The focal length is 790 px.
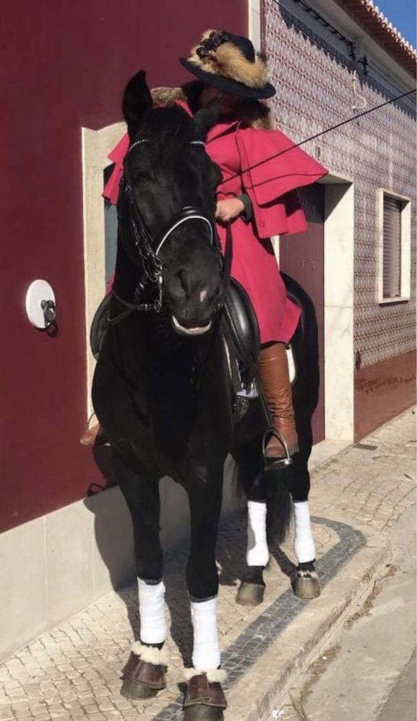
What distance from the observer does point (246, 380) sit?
3.71m

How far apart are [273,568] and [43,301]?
2.40 metres

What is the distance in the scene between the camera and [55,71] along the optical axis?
421 centimetres

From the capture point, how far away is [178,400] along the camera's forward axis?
3.14 meters

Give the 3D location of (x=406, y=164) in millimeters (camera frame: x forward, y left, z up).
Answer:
(11523, -2888, 2857)

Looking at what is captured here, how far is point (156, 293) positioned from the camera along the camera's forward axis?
2881 millimetres

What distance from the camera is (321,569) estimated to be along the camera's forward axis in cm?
518

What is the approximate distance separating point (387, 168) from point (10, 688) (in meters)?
8.70

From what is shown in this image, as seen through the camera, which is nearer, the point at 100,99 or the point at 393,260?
the point at 100,99

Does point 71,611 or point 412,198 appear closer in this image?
point 71,611

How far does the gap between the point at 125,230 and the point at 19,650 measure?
2.35 metres

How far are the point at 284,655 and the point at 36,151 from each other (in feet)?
9.34

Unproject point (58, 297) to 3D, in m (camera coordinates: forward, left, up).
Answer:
(4.34, 0.83, 0.35)

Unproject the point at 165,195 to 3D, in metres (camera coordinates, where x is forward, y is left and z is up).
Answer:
(2.69, 0.15, 0.56)

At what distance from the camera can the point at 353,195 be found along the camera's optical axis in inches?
363

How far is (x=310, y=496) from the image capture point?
7.07m

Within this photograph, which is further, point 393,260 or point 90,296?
point 393,260

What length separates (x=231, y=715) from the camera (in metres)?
3.33

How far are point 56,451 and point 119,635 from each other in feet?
3.42

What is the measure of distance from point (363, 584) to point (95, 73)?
3518 millimetres

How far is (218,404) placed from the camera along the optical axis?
3242 mm

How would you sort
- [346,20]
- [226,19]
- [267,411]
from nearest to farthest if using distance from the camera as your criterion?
1. [267,411]
2. [226,19]
3. [346,20]

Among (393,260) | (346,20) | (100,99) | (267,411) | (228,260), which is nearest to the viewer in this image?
(228,260)
